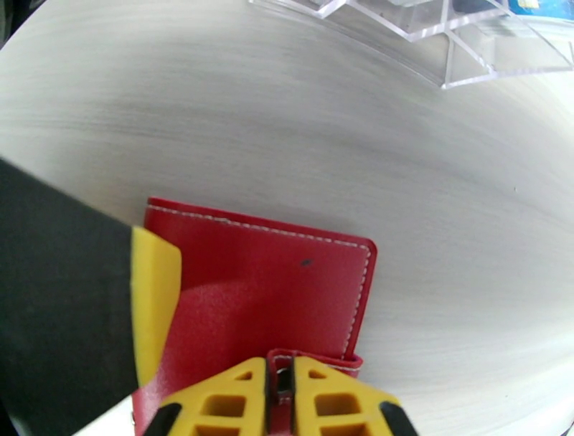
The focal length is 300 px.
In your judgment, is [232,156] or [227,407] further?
[232,156]

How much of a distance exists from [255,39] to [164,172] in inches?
2.40

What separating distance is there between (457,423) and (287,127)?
17.5cm

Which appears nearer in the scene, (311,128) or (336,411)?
(336,411)

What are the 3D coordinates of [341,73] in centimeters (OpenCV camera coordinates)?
(2.2, -5.6, 10.3)

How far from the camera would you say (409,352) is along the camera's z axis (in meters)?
0.110

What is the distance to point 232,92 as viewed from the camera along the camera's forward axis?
100 millimetres

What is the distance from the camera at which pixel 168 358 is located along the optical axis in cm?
8.8

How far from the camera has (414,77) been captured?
106mm

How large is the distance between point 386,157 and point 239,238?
61mm

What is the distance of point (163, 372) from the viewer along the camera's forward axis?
0.088 m

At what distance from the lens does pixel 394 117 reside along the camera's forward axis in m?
0.106

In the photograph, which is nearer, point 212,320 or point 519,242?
point 212,320

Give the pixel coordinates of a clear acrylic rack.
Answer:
[459,44]

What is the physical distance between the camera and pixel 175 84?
0.322ft

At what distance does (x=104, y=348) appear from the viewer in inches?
1.71

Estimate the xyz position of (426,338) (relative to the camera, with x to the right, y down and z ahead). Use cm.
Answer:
(6.0, 4.9, 11.0)

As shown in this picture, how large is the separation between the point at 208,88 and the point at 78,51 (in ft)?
0.238
